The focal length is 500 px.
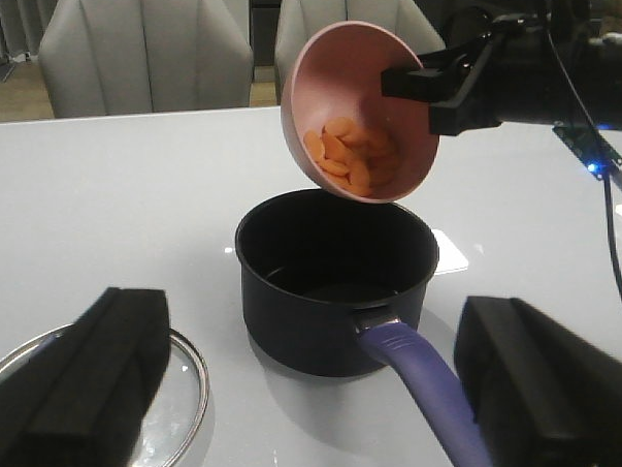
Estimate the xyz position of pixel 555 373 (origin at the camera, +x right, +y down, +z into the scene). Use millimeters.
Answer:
(39, 22, 83)

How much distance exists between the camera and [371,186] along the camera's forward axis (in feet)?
1.282

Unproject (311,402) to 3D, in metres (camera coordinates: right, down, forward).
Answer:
(0.000, 0.128, 0.393)

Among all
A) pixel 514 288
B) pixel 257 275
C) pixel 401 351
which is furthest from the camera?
pixel 514 288

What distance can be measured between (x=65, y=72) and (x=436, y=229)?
92.3 cm

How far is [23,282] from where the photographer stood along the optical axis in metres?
0.491

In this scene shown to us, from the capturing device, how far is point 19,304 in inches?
18.33

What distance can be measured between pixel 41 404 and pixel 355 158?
0.348 meters

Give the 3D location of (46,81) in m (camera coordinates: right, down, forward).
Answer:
(-0.576, -0.332, 1.100)

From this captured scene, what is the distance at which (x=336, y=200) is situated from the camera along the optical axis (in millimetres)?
483

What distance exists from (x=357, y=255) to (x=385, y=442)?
187 mm

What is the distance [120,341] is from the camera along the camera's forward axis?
0.274ft

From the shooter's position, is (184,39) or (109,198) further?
(184,39)

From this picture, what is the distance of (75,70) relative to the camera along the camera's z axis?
3.700 ft

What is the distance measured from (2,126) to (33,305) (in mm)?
452

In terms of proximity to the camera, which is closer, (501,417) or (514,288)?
(501,417)

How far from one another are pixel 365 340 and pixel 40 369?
0.284 metres

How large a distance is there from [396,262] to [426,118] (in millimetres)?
147

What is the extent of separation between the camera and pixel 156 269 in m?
0.515

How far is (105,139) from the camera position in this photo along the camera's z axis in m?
0.761

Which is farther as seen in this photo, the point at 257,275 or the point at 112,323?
the point at 257,275

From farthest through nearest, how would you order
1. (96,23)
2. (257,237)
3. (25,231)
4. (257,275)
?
1. (96,23)
2. (25,231)
3. (257,237)
4. (257,275)

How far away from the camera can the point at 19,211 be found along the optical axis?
59.1cm
